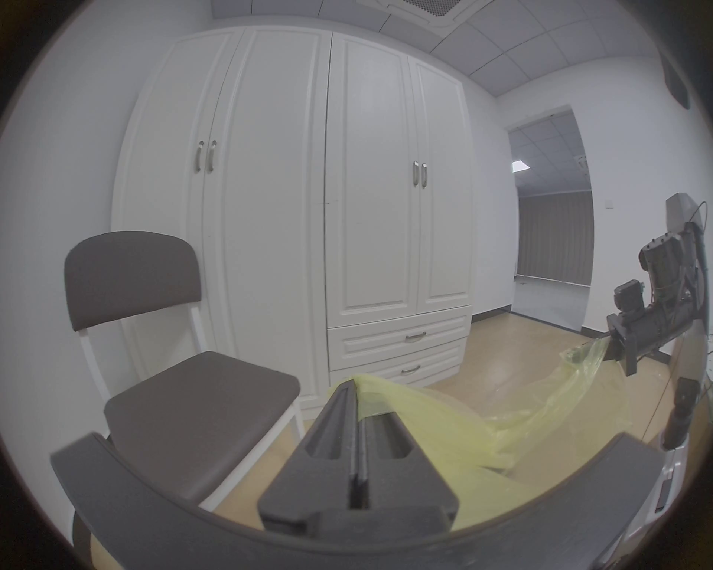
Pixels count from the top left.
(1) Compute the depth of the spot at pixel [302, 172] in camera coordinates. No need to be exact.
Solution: 57 cm
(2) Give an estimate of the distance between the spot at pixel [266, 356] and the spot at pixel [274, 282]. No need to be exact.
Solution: 27 cm
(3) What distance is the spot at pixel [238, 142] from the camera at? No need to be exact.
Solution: 48 cm
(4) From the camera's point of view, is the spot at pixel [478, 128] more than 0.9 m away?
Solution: yes
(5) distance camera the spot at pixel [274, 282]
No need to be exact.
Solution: 60 cm
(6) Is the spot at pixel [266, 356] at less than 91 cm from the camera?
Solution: yes
